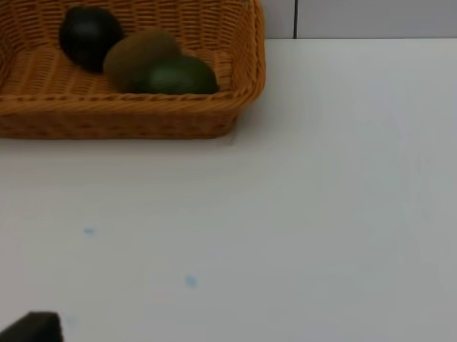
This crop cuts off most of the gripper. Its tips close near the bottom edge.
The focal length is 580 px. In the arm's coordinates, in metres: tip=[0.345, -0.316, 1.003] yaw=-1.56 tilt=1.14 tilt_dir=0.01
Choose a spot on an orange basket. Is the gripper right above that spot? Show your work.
Orange basket: at (106, 116)
Spot straight below the gripper: below the picture
Offset right in the picture ≈ -0.130 m
Offset up in the picture ≈ 0.338 m
Picture right, in the arm's axes = (cos(yaw), sin(yaw)) = (cos(-1.56), sin(-1.56)) = (0.011, -1.000)
Picture up, in the arm's axes = (-sin(yaw), cos(yaw)) = (1.000, 0.011)
Move = offset right · picture right + offset up · picture up = -0.130 · (0.011, -1.000) + 0.338 · (1.000, 0.011) = (0.337, 0.134) m
Target = tip + move = (0.345, -0.316) + (0.337, 0.134) = (0.682, -0.182) m
Length of the move = √(0.337² + 0.134²) = 0.363 m
Lined up (within 0.02 m)? 0.363 ≥ 0.02, so no
